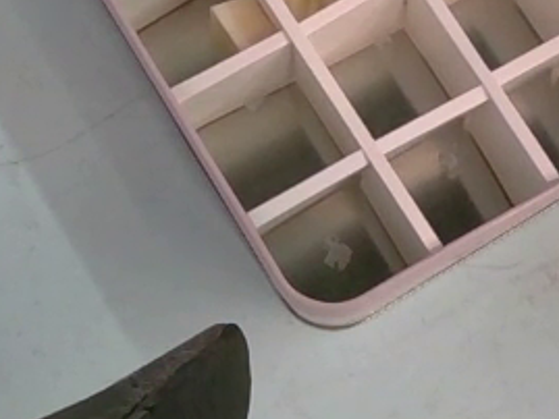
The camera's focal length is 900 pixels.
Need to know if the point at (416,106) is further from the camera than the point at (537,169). Yes.
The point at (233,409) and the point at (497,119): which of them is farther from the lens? The point at (497,119).
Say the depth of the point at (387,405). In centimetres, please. About 32.1 cm.
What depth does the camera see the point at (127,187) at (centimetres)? About 34.4 cm.
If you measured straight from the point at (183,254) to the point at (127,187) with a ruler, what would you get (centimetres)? About 3.2 cm.
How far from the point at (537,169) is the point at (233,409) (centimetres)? About 17.0 cm.
